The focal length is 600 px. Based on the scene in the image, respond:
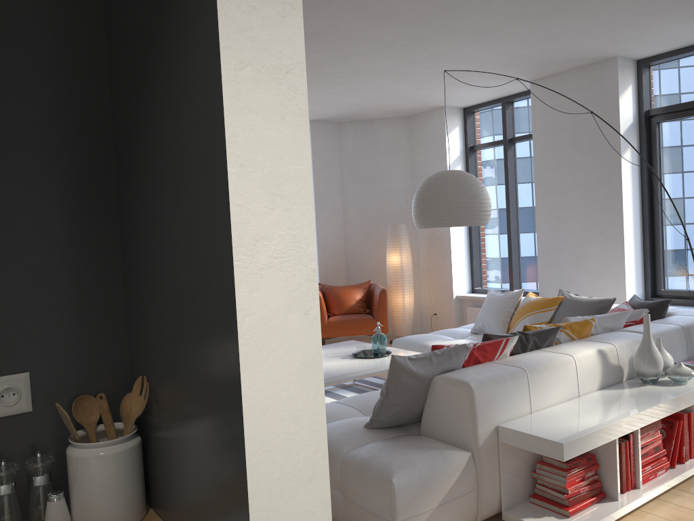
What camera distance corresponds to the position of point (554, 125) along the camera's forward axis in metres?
6.32

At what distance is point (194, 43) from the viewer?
0.97m

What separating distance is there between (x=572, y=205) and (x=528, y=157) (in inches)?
46.1

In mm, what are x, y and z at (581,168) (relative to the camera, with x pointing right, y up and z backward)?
(2375, 932, -6097)

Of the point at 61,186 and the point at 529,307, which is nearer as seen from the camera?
the point at 61,186

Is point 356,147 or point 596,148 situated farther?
point 356,147

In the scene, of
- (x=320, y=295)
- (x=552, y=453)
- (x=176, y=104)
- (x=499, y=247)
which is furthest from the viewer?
(x=499, y=247)

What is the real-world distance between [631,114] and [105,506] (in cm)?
598

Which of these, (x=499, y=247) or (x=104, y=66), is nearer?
(x=104, y=66)

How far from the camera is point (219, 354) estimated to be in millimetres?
976

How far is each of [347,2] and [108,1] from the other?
9.74 ft

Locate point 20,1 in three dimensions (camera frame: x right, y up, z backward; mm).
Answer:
(-691, 549, -1272)

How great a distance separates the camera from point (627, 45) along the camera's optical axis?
17.7 feet

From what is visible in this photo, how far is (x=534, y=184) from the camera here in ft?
23.4

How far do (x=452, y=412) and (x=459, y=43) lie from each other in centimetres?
336

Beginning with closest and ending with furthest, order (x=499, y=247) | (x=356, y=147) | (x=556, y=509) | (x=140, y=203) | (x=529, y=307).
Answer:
(x=140, y=203)
(x=556, y=509)
(x=529, y=307)
(x=499, y=247)
(x=356, y=147)

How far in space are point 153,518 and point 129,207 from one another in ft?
2.20

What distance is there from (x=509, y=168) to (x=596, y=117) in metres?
1.46

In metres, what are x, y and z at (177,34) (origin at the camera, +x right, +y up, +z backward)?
(-0.29, 0.38, -1.02)

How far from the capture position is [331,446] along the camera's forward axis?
296cm

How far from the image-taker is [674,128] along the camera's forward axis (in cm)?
578

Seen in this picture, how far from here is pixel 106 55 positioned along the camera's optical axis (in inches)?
54.1

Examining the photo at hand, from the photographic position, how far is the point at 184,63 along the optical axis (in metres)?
1.01
